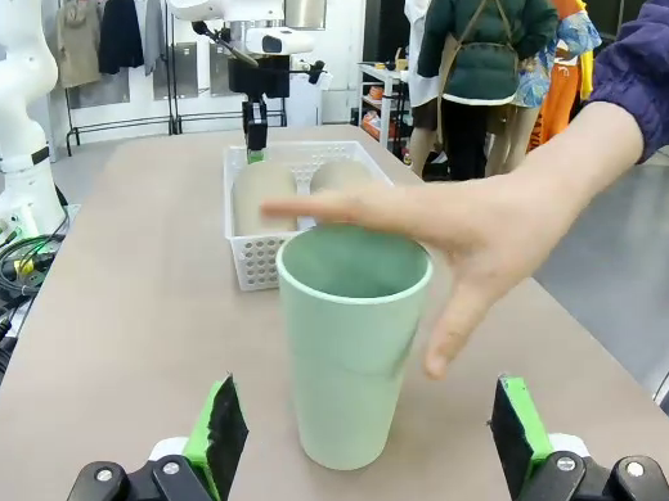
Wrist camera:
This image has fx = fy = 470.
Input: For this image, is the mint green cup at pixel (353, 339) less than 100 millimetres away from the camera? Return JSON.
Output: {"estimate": false}
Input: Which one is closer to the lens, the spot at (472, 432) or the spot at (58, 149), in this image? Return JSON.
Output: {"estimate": "spot at (472, 432)"}
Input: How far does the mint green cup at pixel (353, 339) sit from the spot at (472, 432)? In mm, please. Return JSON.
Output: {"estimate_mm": 178}
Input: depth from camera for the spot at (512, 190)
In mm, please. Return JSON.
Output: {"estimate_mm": 237}
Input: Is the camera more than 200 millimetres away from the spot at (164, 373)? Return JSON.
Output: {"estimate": true}
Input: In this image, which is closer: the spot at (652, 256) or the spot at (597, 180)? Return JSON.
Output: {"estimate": "spot at (597, 180)"}
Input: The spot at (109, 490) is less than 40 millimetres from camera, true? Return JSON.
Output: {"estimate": false}
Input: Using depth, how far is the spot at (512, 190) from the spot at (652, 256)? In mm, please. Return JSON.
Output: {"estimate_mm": 2732}
